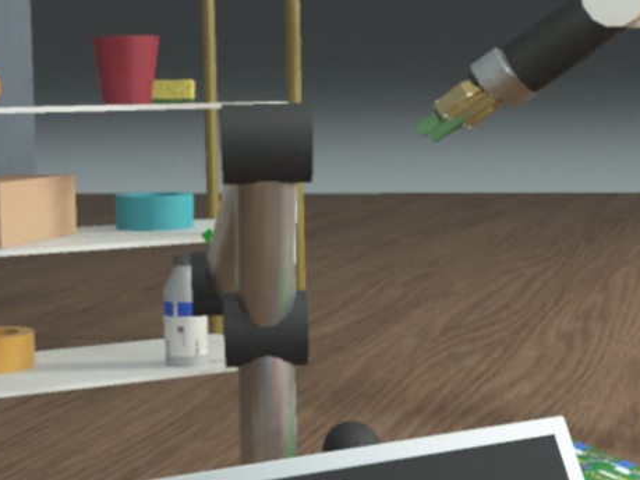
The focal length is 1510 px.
true distance the spot at (264,197) to the spot at (261,265):
0.06 meters.
nearer to lens (the spot at (261,265) / the spot at (569,330)):
The spot at (261,265).
camera-to-spot at (264,197) distance:
1.17 meters.
nearer to lens (the spot at (176,299) / the spot at (371,475)):
The spot at (371,475).
the spot at (254,180) observed depth:
1.16 meters.
